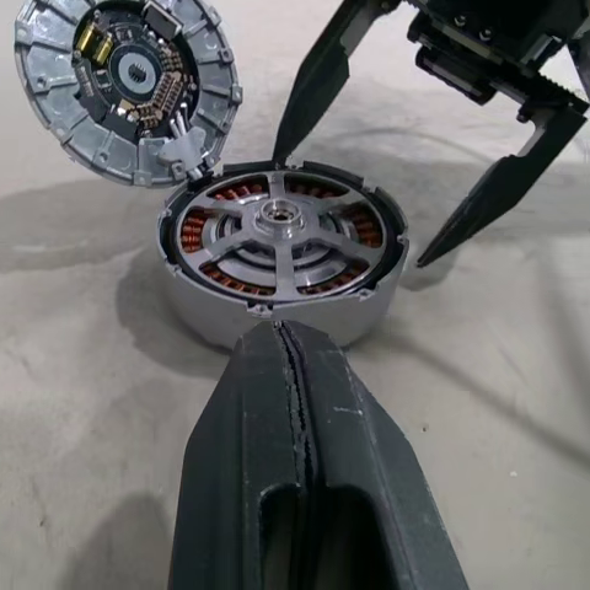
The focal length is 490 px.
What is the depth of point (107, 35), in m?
0.188
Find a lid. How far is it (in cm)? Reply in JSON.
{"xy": [129, 80], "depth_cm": 19.4}
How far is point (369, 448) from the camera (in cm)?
6.3
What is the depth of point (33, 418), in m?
0.157
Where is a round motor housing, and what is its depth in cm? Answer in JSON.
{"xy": [263, 242], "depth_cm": 17.5}
